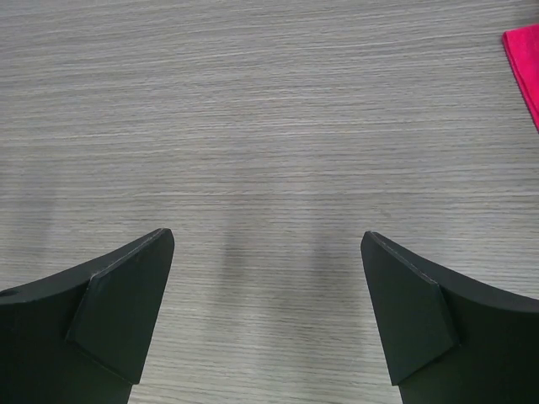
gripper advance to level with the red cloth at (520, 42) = 15.0 centimeters
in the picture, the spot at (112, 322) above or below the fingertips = below
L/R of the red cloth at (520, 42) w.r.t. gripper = right
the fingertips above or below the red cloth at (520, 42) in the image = below
